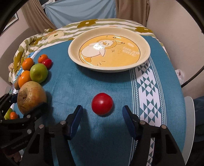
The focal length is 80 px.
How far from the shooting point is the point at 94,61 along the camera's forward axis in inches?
6.67

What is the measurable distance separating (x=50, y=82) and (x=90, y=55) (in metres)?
0.12

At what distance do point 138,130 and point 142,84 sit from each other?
9.7 cm

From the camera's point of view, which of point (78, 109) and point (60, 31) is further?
point (60, 31)

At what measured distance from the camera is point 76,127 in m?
0.08

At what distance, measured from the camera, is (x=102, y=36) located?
220 millimetres

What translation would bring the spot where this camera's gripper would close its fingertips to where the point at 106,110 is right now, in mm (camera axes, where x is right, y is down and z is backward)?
(6, -4, 21)

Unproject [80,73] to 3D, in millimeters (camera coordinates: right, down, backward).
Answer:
(-47, -30, -163)

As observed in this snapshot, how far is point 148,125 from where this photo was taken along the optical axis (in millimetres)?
68

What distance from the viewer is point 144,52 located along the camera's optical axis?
0.15 metres

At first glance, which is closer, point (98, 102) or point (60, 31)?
point (98, 102)

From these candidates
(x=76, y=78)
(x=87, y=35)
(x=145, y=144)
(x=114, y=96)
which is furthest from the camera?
(x=87, y=35)

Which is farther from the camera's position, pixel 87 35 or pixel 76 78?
pixel 87 35

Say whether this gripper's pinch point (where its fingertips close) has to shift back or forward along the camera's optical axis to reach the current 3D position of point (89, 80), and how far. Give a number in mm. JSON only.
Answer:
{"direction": "forward", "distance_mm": 23}

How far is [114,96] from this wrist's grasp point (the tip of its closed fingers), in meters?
0.03

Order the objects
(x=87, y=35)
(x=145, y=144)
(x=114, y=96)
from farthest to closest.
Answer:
(x=87, y=35)
(x=114, y=96)
(x=145, y=144)

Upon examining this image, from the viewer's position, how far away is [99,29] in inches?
8.11

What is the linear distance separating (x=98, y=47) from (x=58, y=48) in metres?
0.17

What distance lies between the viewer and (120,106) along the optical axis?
4.92 inches

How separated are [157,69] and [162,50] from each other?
99mm

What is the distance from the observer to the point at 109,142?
3.93 inches

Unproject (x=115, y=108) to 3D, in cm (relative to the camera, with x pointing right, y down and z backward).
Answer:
(2.2, 3.4, -12.5)

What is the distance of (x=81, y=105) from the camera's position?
13.2 cm

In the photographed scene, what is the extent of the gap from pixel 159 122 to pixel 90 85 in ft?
0.48

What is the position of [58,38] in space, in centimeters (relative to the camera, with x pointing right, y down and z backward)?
(-51.7, -57.4, -68.3)

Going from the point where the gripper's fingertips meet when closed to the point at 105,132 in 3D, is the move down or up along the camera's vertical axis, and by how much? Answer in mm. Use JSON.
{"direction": "down", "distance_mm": 33}

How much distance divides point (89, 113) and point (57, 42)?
2.886ft
